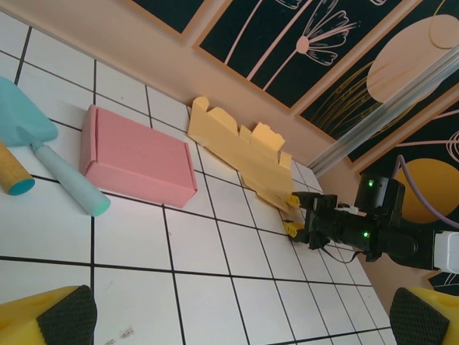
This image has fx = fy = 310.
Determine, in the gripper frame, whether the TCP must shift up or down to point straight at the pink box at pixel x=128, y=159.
down
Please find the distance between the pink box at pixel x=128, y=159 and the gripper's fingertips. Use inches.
13.3
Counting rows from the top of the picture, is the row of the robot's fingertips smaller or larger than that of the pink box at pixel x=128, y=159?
larger
